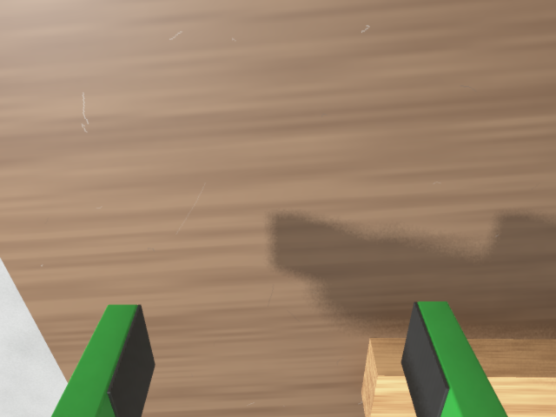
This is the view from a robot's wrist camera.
camera depth of the block at (500,360) ... 6.9 inches
camera depth of point (231,197) ... 5.9 inches
camera depth of point (312,209) ... 6.0 inches
